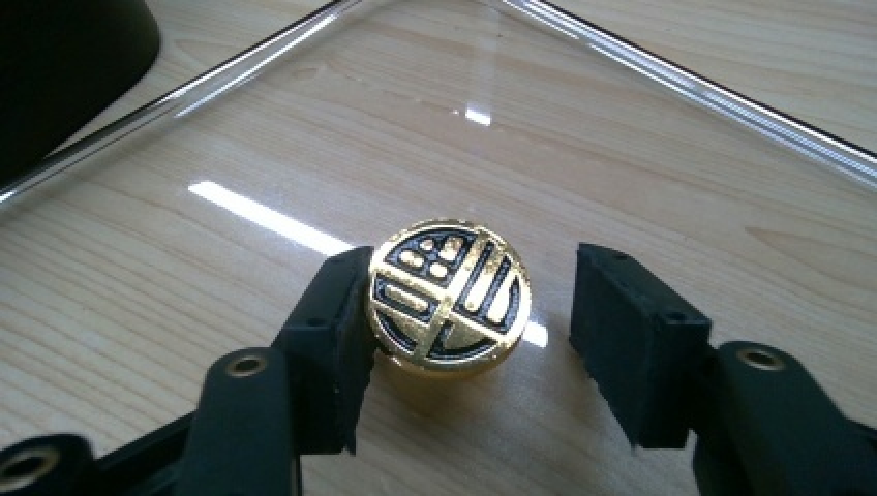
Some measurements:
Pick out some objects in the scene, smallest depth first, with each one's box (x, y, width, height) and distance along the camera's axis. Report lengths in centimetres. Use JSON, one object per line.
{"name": "black plastic object", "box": [174, 349, 126, 147], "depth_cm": 5.9}
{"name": "black plastic object", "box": [571, 244, 141, 204], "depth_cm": 8.2}
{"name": "gold round knob", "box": [366, 219, 166, 157], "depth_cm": 9.6}
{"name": "clear plastic tray", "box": [0, 0, 877, 494], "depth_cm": 13.2}
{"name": "black plastic object", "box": [0, 0, 159, 186], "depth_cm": 14.5}

